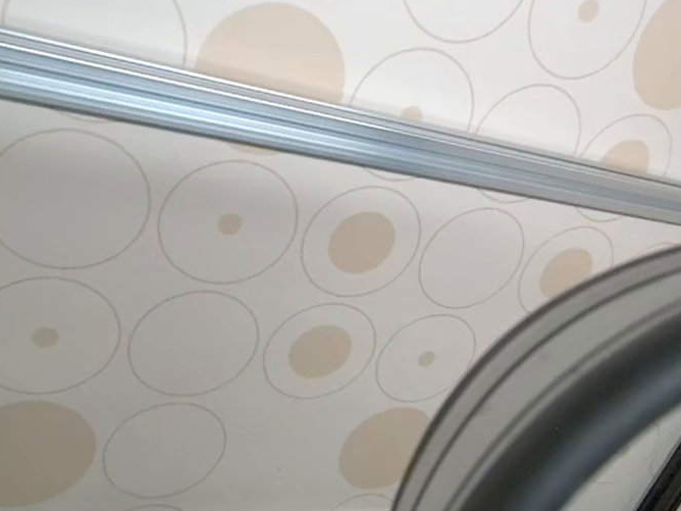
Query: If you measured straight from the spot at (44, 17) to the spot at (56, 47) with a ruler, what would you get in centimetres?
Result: 2.4 centimetres
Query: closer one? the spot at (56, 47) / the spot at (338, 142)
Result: the spot at (56, 47)
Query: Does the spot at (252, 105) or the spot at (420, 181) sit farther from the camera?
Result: the spot at (420, 181)
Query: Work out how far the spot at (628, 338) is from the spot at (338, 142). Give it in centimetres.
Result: 41.6 centimetres
